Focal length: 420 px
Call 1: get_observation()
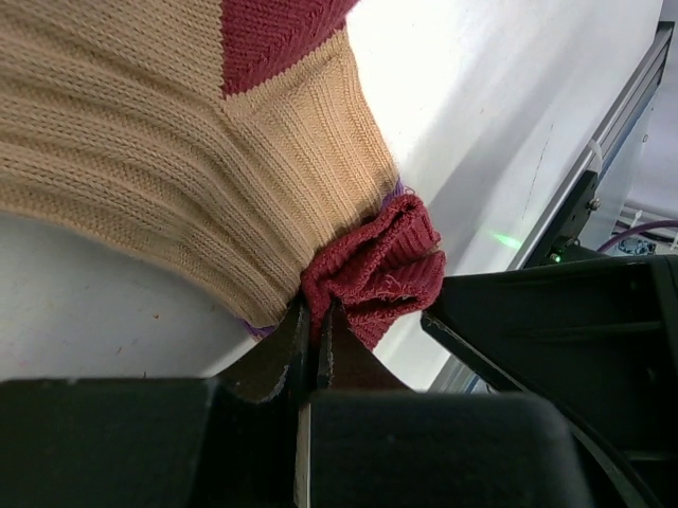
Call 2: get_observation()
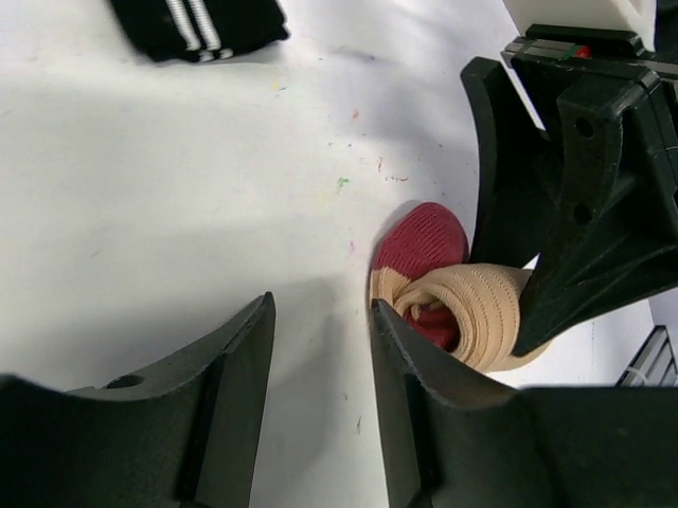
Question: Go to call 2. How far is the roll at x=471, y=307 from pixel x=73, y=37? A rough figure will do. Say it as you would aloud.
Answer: sixteen centimetres

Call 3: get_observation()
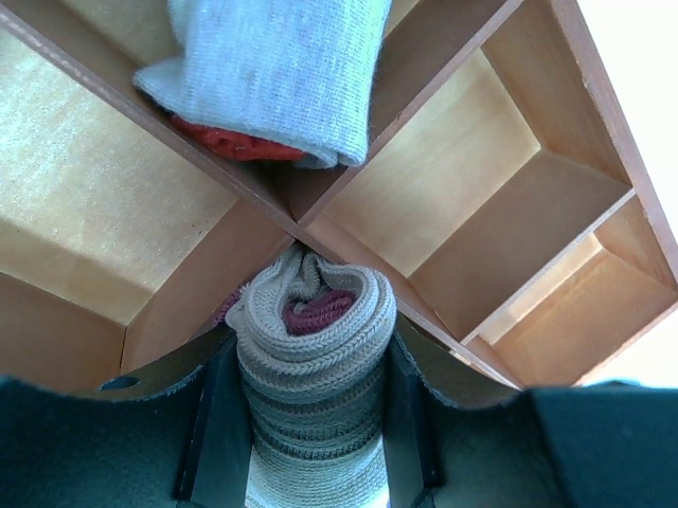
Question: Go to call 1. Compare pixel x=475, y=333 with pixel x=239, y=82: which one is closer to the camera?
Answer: pixel x=239, y=82

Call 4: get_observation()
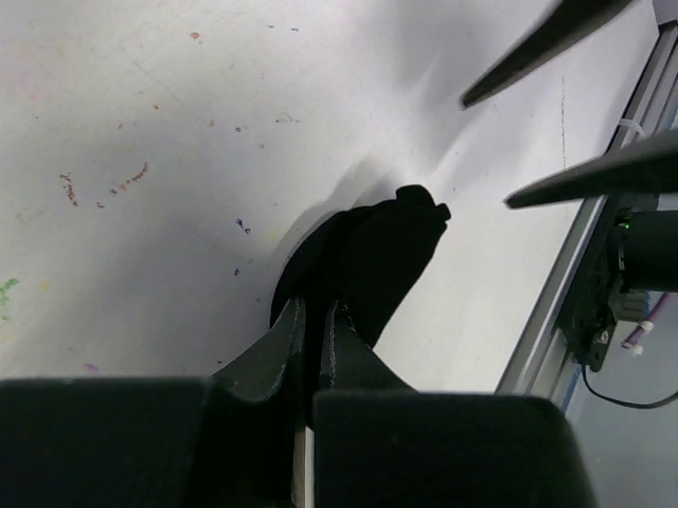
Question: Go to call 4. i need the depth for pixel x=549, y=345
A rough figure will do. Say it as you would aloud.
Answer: twenty-eight centimetres

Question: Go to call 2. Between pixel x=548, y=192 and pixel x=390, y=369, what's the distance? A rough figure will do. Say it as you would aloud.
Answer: fifteen centimetres

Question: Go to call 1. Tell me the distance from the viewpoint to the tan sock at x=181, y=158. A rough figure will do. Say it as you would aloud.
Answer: nine centimetres

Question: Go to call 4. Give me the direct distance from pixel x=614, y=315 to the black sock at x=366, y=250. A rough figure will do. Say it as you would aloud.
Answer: twenty-eight centimetres

